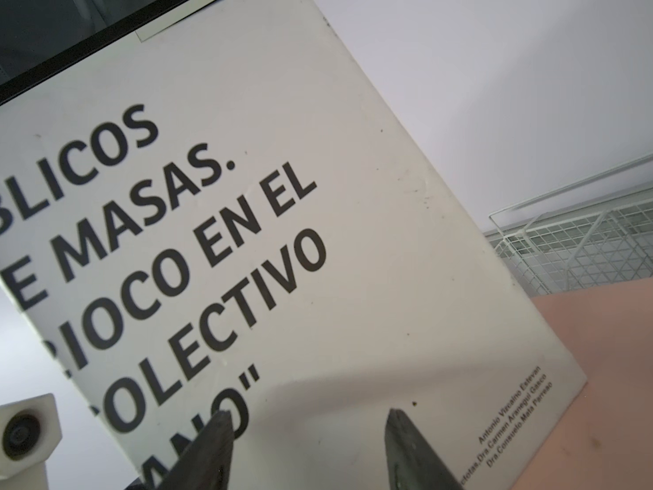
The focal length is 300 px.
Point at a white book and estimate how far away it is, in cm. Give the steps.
Position in the image: (202, 207)
Edges: (91, 414), (431, 166)
Size in the image = sqrt((431 - 91)^2 + (414 - 166)^2) = 421 px
Physical size: about 15.9 cm
Distance = focal length * physical size / size in the image = 300 * 15.9 / 421 = 11.3 cm
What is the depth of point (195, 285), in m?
0.112
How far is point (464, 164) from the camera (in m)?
0.410
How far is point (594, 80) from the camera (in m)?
0.251
